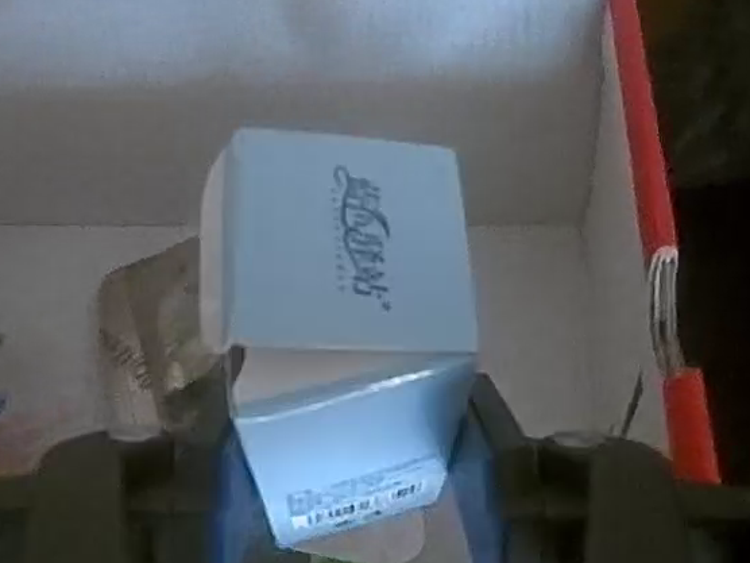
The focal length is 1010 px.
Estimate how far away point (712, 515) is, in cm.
8.3
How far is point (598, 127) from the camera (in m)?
0.290
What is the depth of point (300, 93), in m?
0.296
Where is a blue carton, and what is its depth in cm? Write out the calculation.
Position in the image: (332, 245)
Edge pixels: (213, 344), (476, 313)
Size in pixels = sqrt((476 - 213)^2 + (344 - 313)^2) = 265 px
Real size: about 2.9 cm
Distance = focal length * real size / size in pixels = 1010 * 2.9 / 265 = 11.1 cm
